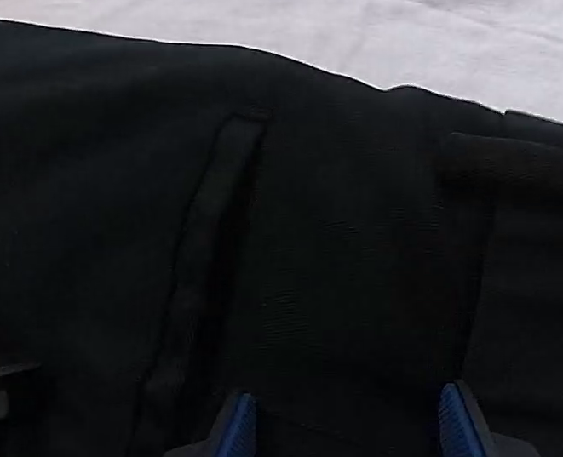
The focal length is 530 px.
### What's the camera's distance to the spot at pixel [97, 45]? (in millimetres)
about 169 mm

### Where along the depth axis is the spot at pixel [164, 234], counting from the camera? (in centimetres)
about 12.5 cm

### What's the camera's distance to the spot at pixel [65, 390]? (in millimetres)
about 120 mm

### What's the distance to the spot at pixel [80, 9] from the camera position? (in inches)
about 13.8 in

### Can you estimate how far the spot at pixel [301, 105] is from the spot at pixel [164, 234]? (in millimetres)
about 46 mm

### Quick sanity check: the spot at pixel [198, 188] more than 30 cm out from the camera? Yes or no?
no

